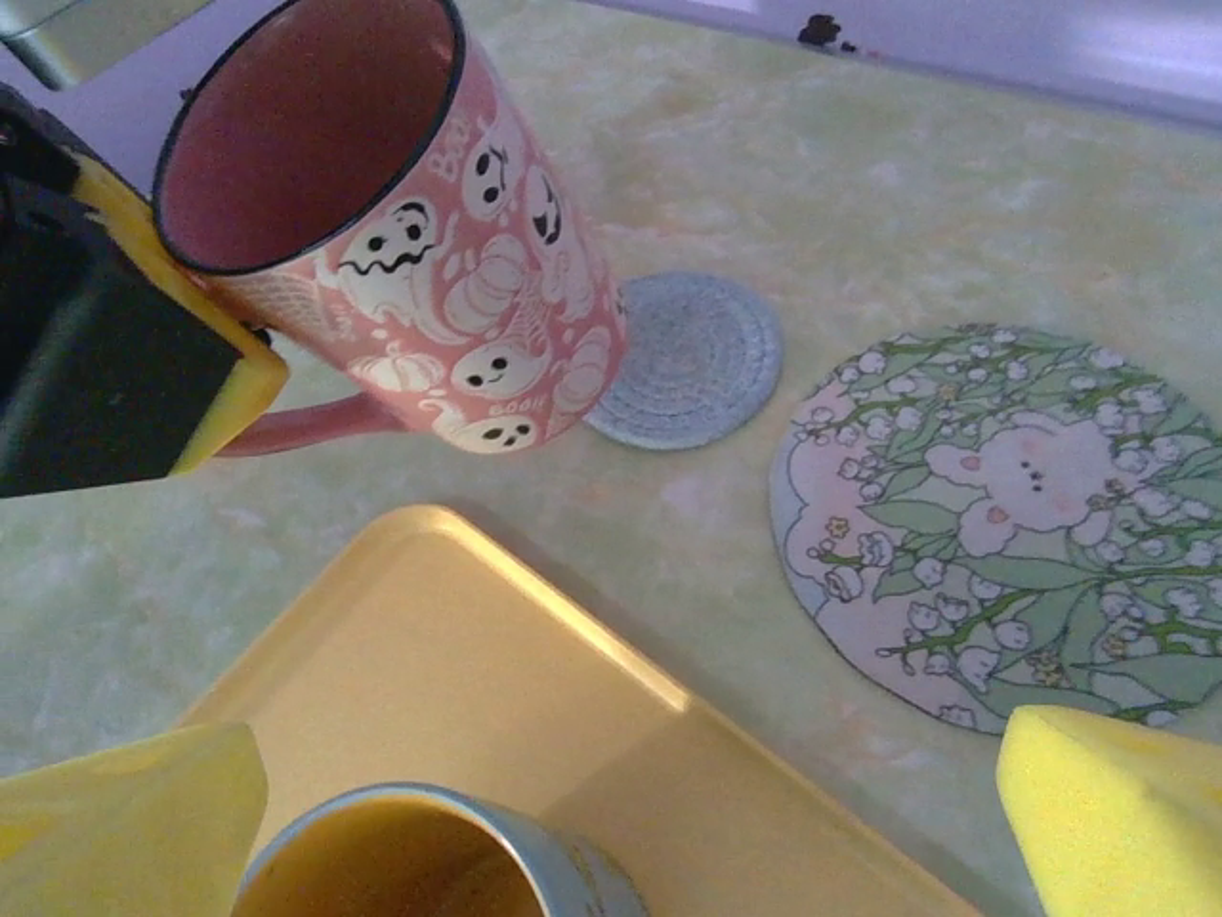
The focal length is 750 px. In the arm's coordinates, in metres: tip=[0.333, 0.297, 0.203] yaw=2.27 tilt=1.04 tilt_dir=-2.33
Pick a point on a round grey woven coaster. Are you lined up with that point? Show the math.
Round grey woven coaster: pixel (692, 356)
Spot straight below the gripper: (742, 878)
Gap right in the image ≈ 0.000 m
Gap up in the image ≈ 0.218 m
Image right, in the arm's axes = (cos(yaw), sin(yaw)) = (cos(2.27), sin(2.27)) = (-0.644, 0.765)
Image up, in the arm's axes = (-sin(yaw), cos(yaw)) = (-0.765, -0.644)
Move = gap right × image right + gap up × image up = 0.000 × (-0.644, 0.765) + 0.218 × (-0.765, -0.644) = (-0.167, -0.140) m
Goal = tip + move = (0.333, 0.297) + (-0.167, -0.140) = (0.166, 0.157) m
Distance to move = √((-0.167)² + (-0.140)²) = 0.218 m
Lined up (within 0.02 m)? 0.218 ≥ 0.02, so no
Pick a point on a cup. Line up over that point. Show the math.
Cup: pixel (392, 230)
Spot straight below the gripper: (742, 878)
Gap right in the image ≈ -0.047 m
Gap up in the image ≈ 0.106 m
Image right, in the arm's axes = (cos(yaw), sin(yaw)) = (cos(2.27), sin(2.27)) = (-0.644, 0.765)
Image up, in the arm's axes = (-sin(yaw), cos(yaw)) = (-0.765, -0.644)
Move = gap right × image right + gap up × image up = -0.047 × (-0.644, 0.765) + 0.106 × (-0.765, -0.644) = (-0.051, -0.104) m
Goal = tip + move = (0.333, 0.297) + (-0.051, -0.104) = (0.282, 0.193) m
Distance to move = √((-0.051)² + (-0.104)²) = 0.116 m
Already lined up (within 0.02 m)? 0.116 ≥ 0.02, so no
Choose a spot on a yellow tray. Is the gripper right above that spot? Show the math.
Yellow tray: pixel (442, 669)
Spot straight below the gripper: (742, 878)
Gap right in the image ≈ -0.112 m
Gap up in the image ≈ 0.078 m
Image right, in the arm's axes = (cos(yaw), sin(yaw)) = (cos(2.27), sin(2.27)) = (-0.644, 0.765)
Image up, in the arm's axes = (-sin(yaw), cos(yaw)) = (-0.765, -0.644)
Move = gap right × image right + gap up × image up = -0.112 × (-0.644, 0.765) + 0.078 × (-0.765, -0.644) = (0.012, -0.136) m
Goal = tip + move = (0.333, 0.297) + (0.012, -0.136) = (0.345, 0.161) m
Distance to move = √(0.012² + (-0.136)²) = 0.137 m
Lined up (within 0.02 m)? 0.137 ≥ 0.02, so no
